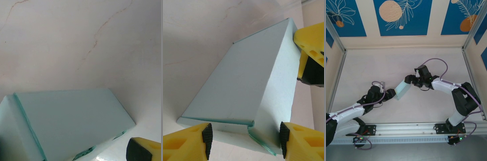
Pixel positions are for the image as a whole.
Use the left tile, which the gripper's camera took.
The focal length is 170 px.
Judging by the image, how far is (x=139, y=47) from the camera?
0.489 ft

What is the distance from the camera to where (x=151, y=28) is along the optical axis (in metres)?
0.144

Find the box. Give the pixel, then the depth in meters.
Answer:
(69, 122), 0.095 meters

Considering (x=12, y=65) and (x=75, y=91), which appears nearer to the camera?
(x=75, y=91)

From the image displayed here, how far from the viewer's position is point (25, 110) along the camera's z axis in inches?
3.23

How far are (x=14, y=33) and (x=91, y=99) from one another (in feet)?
0.587

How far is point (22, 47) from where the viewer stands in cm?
23.7

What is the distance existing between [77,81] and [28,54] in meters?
0.087

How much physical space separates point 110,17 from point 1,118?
0.129m

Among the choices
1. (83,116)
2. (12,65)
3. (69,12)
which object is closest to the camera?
(83,116)

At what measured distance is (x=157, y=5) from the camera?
0.464 ft

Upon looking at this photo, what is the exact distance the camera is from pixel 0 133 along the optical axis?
0.286 feet

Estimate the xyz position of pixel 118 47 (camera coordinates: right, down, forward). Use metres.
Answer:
(0.033, -0.030, 0.159)

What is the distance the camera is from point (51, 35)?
0.673 feet

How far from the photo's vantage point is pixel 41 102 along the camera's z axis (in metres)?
0.092

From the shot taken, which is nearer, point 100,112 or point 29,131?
point 29,131

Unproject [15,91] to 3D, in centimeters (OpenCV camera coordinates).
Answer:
(-9.6, 1.6, 24.7)

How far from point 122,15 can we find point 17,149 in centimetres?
13.6
